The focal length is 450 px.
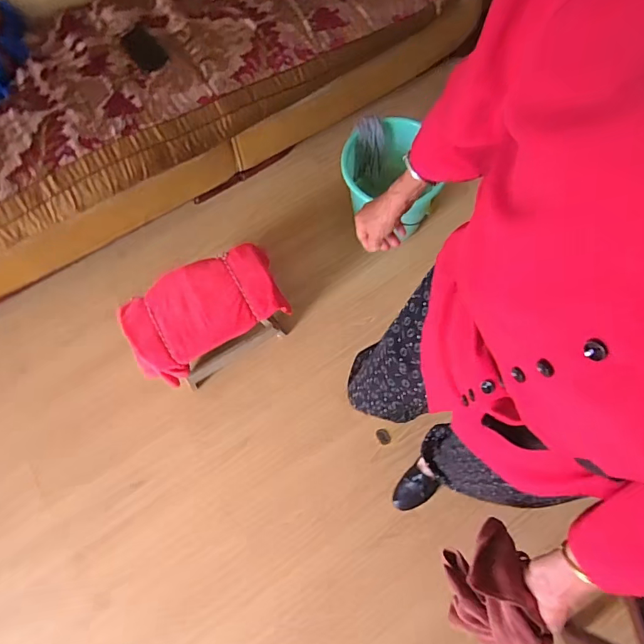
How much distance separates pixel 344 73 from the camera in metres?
1.288

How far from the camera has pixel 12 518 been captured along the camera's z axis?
4.105ft

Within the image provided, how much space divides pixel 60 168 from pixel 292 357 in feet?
2.489

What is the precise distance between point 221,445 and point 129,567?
0.362 meters

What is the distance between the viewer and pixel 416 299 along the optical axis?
0.629m

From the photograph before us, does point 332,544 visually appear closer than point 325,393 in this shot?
Yes

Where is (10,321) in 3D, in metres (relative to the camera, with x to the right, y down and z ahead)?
(-0.929, -0.003, 1.380)

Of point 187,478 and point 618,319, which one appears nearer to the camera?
point 618,319

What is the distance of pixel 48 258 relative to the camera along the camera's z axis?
127.2 cm

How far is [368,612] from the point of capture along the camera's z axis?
109.3cm

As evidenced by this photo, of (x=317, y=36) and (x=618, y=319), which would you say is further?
(x=317, y=36)

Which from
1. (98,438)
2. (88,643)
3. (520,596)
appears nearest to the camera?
(520,596)

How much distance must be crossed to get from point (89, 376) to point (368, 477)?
86.0 cm

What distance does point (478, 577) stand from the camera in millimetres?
551

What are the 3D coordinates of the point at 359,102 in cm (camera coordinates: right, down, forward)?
(12.5, -72.3, 145.2)

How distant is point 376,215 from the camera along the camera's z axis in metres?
0.623

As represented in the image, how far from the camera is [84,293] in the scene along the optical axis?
135.0 cm

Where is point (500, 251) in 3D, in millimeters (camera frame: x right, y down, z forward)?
(116, -46, 283)

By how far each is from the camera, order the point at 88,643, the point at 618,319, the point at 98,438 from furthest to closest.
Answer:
the point at 98,438, the point at 88,643, the point at 618,319

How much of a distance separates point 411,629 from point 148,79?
1.522 meters

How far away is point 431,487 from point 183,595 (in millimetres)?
681

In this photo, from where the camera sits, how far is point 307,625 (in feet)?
3.574

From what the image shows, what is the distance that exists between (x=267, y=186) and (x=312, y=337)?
55.3 cm
